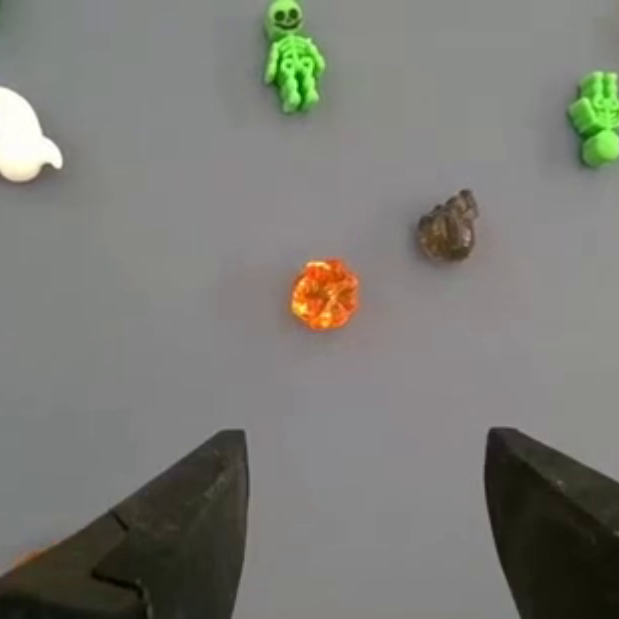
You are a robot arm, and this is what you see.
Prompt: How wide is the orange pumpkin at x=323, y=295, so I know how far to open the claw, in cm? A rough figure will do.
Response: Looks like 2 centimetres.

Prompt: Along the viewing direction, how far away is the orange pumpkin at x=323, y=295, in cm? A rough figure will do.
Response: I'd say 22 centimetres.

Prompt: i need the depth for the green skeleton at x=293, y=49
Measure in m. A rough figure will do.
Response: About 0.21 metres.

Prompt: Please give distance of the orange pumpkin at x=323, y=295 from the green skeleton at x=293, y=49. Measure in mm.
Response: About 82 millimetres, straight-line.

